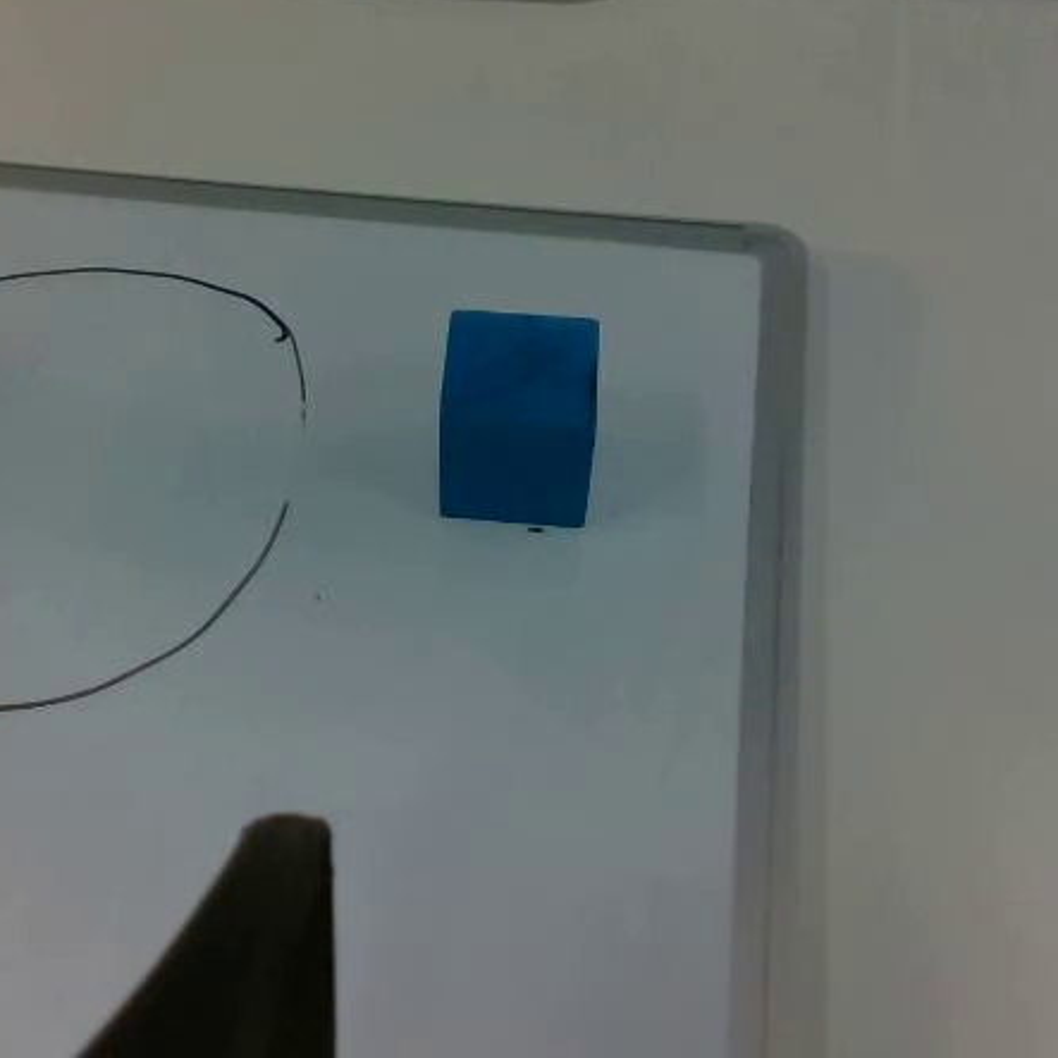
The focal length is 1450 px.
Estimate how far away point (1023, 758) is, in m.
0.421
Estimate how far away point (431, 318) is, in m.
0.549
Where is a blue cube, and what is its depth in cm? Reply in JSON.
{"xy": [519, 414], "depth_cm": 44.4}
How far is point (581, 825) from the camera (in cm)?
40.8
